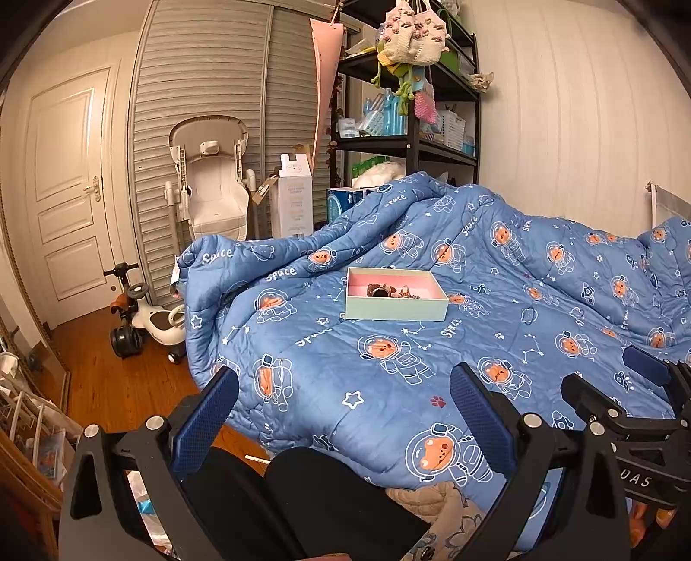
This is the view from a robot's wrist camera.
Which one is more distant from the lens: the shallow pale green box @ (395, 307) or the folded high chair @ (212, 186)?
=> The folded high chair.
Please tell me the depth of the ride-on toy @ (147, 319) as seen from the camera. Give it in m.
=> 1.172 metres.
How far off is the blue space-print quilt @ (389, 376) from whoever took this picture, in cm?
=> 35.9 centimetres.
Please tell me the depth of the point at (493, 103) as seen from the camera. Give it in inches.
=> 44.7 inches.
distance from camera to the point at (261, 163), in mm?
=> 1579 millimetres.
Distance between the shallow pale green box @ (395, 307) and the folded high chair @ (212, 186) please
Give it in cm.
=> 139.9 centimetres.
